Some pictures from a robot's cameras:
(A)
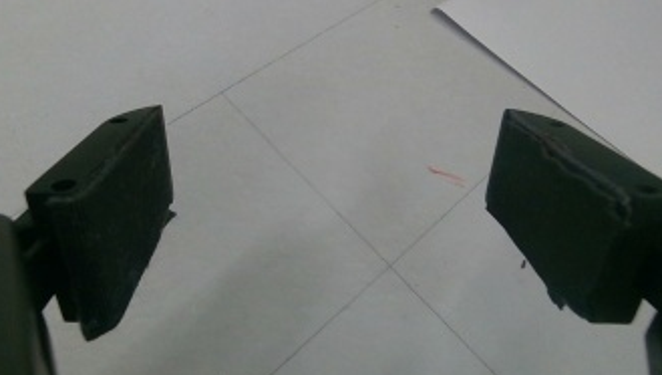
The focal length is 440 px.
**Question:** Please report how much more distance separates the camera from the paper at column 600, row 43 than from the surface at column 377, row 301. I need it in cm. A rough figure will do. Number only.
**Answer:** 7

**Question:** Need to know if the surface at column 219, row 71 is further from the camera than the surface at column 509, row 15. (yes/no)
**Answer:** no

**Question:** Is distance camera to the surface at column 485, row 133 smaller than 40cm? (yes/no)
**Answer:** yes

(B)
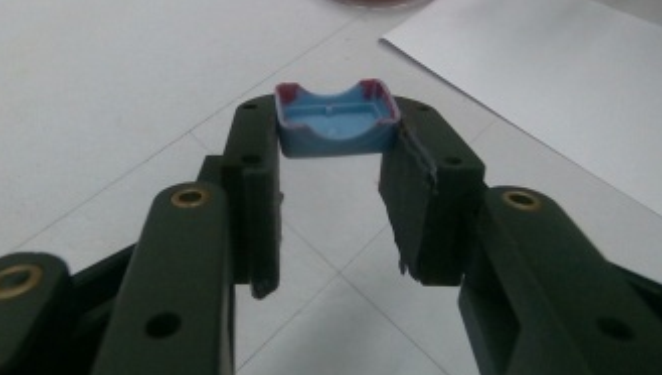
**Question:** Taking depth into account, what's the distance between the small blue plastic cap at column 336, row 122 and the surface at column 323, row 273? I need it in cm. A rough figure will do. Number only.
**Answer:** 8

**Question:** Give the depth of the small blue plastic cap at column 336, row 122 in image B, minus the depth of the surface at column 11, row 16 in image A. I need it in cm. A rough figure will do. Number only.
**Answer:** -9

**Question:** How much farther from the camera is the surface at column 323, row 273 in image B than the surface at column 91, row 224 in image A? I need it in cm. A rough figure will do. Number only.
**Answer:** 9

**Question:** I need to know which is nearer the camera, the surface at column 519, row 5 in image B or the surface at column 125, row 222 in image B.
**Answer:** surface at column 125, row 222 in image B

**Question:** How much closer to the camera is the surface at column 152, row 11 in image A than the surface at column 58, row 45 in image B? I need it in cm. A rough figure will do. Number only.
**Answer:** 3

